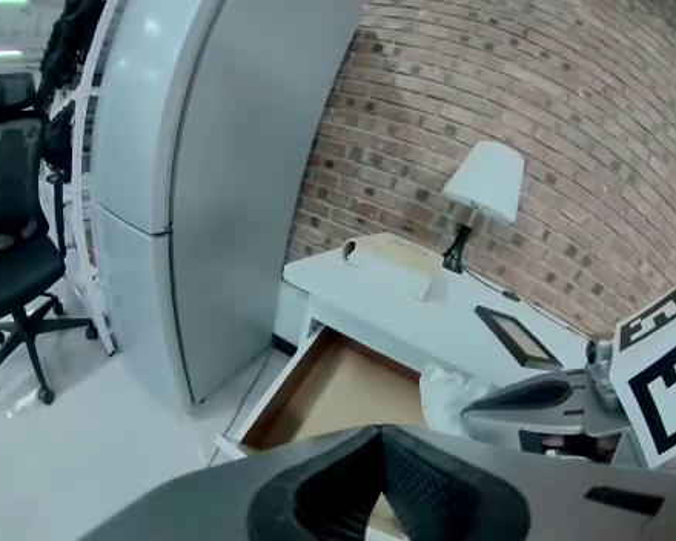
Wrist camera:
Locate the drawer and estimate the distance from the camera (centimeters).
(334, 388), 43.2 centimetres
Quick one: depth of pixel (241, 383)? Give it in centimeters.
approx. 91.6 centimetres
